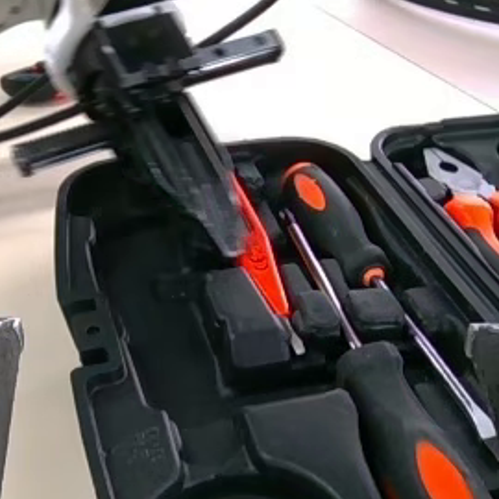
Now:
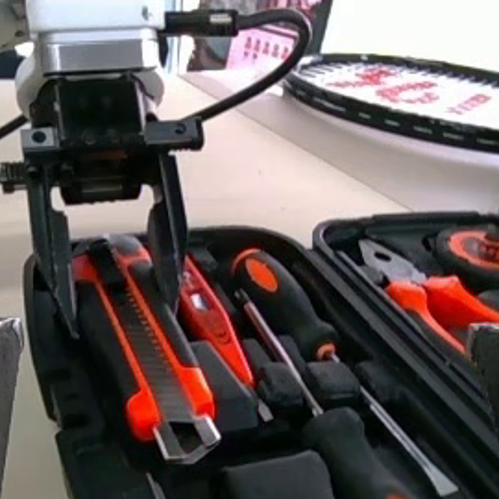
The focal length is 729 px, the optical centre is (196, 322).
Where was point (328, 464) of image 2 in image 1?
[357, 404]
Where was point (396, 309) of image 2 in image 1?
[455, 229]
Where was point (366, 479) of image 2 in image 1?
[398, 422]
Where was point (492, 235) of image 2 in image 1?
out of view
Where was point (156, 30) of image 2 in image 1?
moved
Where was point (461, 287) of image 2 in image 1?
out of view
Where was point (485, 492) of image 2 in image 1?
out of view
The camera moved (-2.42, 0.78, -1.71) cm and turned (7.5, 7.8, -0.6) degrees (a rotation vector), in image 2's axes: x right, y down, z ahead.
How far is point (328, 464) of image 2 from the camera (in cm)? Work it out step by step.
In image 1: (357, 404)
Lens distortion: small
Without the rotation = (357, 404) rotated by (-7.5, -7.8, 0.6) degrees = (256, 501)
Parallax in x = 256 - 328 = -72 px
Pixels from centre = 256 - 196 = 60 px
Depth = (focal length · move right - pixels from centre · move ahead) / parallax = (729 · (-2.42) - 60 · (-1.71)) / (-72) = (-1764.18 - (-102.6)) / (-72) = -1661.58 / (-72) = 23.1 cm
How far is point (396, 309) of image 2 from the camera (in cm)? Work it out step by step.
In image 1: (455, 229)
Lens distortion: small
Without the rotation = (455, 229) rotated by (-7.5, -7.8, 0.6) degrees = (347, 329)
Parallax in x = 347 - 396 = -49 px
Pixels from centre = 347 - 196 = 151 px
Depth = (focal length · move right - pixels from centre · move ahead) / parallax = (729 · (-2.42) - 151 · (-1.71)) / (-49) = (-1764.18 - (-258.21)) / (-49) = -1505.97 / (-49) = 30.7 cm
